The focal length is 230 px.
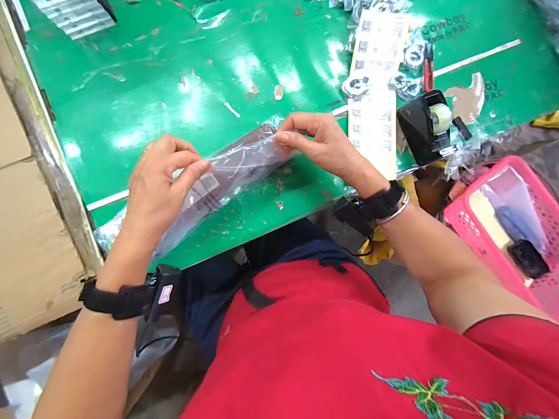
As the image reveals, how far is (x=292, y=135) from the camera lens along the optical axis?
0.33 metres

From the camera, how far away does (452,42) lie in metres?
0.45

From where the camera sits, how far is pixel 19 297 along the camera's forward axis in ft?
1.23

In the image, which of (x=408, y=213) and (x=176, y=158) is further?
(x=408, y=213)

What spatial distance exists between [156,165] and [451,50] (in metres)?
0.56

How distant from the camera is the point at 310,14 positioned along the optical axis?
441mm

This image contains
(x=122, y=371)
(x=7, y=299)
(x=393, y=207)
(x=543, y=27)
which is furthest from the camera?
(x=543, y=27)

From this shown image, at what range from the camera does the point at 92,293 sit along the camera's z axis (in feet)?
0.84

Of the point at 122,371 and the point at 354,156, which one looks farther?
the point at 354,156

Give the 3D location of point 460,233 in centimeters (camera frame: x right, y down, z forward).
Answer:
(46.2, 6.1, 59.8)

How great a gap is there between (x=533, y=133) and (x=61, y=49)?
1678mm

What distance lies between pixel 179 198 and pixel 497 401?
1.067 feet

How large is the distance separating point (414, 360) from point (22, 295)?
54.7 centimetres

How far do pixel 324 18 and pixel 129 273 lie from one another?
0.53 metres

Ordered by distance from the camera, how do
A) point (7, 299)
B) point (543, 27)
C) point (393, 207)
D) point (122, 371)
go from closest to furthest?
point (122, 371) < point (393, 207) < point (7, 299) < point (543, 27)

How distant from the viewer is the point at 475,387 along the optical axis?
5.92 inches

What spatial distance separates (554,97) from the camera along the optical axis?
460 millimetres

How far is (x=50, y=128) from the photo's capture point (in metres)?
0.40

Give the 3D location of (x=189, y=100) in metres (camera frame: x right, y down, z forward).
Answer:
(-0.160, -0.193, 0.415)

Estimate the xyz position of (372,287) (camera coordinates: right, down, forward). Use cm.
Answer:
(17.5, 14.7, 44.0)

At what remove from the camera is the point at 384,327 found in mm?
209

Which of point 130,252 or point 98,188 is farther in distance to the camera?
point 98,188

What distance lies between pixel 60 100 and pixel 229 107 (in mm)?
282
